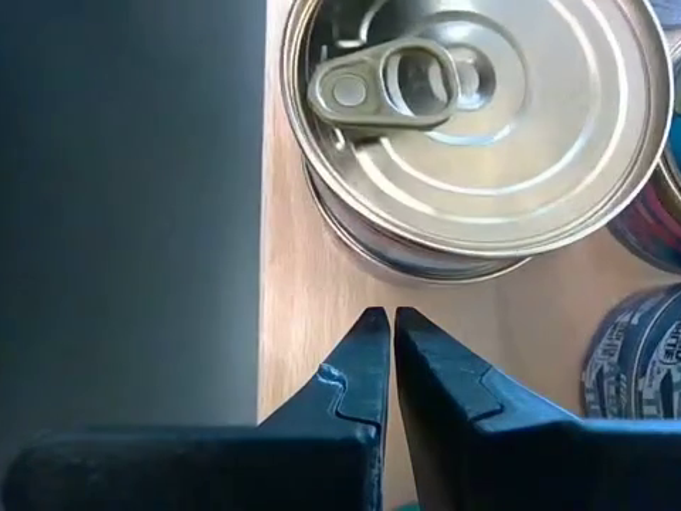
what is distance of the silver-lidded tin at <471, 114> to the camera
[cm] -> 10.1 centimetres
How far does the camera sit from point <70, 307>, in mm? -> 183 millimetres
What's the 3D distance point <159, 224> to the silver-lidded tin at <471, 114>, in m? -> 0.138 metres
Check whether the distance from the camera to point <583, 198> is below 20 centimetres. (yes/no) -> yes
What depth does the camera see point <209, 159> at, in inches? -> 7.9 inches
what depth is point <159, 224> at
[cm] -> 19.2 centimetres
